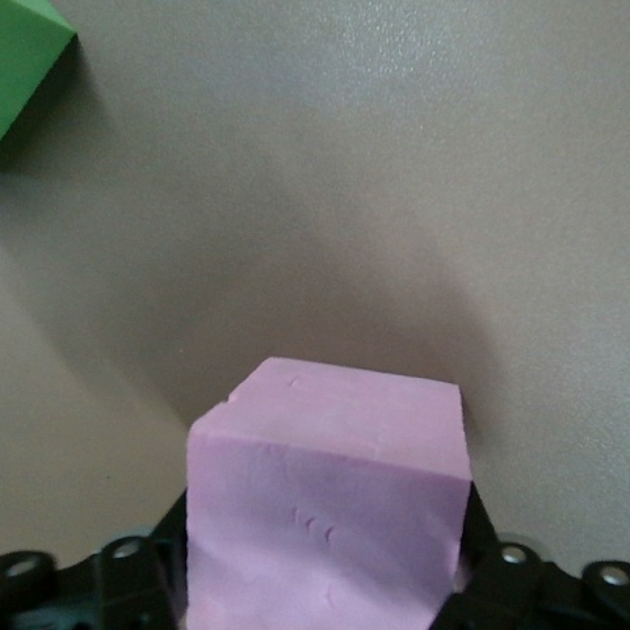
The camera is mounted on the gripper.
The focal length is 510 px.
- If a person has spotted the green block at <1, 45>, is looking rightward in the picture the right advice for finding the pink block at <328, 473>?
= yes
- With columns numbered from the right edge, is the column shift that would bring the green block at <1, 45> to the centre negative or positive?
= negative
